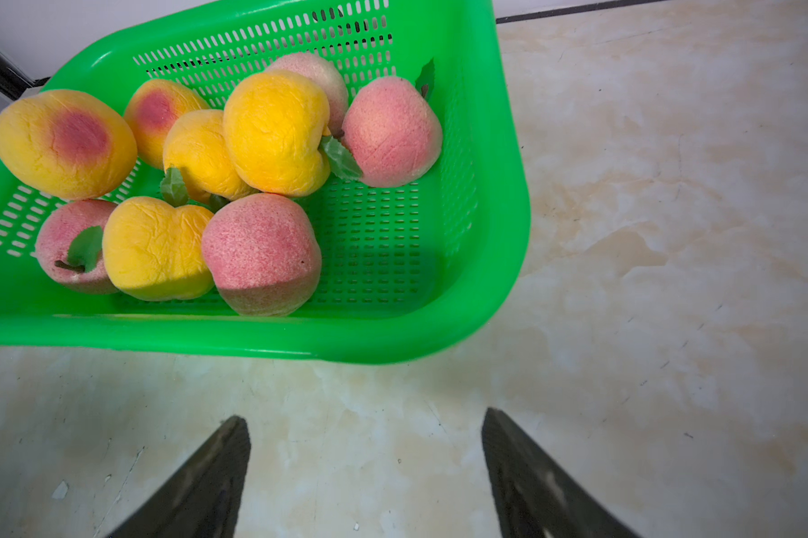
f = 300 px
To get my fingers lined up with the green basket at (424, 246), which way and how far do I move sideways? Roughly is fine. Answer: 4 centimetres to the right.
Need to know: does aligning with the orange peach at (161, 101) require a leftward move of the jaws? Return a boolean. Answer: True
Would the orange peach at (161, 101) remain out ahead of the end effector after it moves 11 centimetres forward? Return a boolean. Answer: True
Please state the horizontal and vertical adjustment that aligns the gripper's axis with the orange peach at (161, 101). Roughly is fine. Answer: 18 centimetres to the left; 8 centimetres up.
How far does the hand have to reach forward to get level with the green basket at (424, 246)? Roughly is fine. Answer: 15 centimetres.
